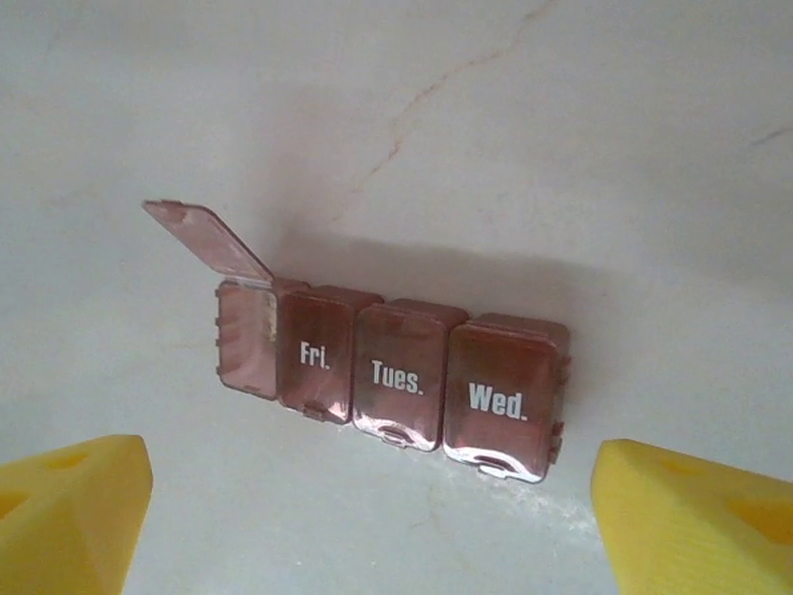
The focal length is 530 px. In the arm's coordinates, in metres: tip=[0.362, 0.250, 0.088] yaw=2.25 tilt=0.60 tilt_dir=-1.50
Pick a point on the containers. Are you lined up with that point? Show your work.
Containers: at (393, 368)
Where the gripper would land if it went straight down: (463, 381)
Offset right in the image ≈ -0.020 m
Offset up in the image ≈ -0.001 m
Image right, in the arm's axes = (cos(yaw), sin(yaw)) = (cos(2.25), sin(2.25)) = (-0.628, 0.778)
Image up, in the arm's axes = (-sin(yaw), cos(yaw)) = (-0.778, -0.628)
Move = offset right × image right + offset up × image up = -0.020 × (-0.628, 0.778) + (-0.001) × (-0.778, -0.628) = (0.013, -0.015) m
Target = tip + move = (0.362, 0.250) + (0.013, -0.015) = (0.375, 0.235) m
Length of the move = √(0.013² + (-0.015)²) = 0.01985 m
Lined up (within 0.02 m)? 0.01985 < 0.02, so yes
